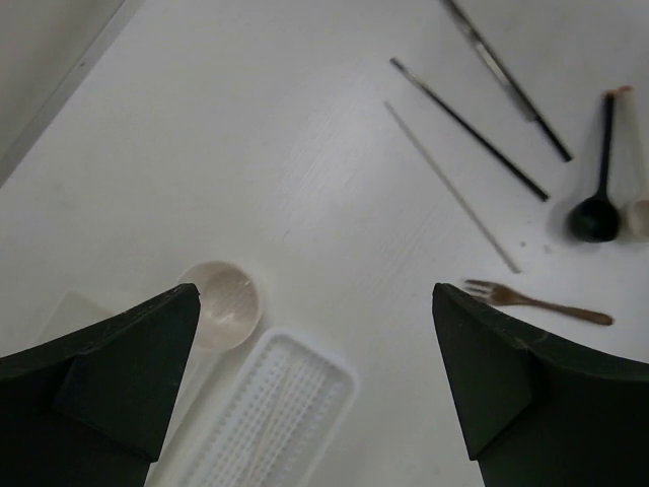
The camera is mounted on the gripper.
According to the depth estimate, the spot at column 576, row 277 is 0.422 meters from the camera.
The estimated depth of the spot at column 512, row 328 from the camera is 0.096 meters.
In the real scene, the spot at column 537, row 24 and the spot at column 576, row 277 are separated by 0.285 meters, point to point.
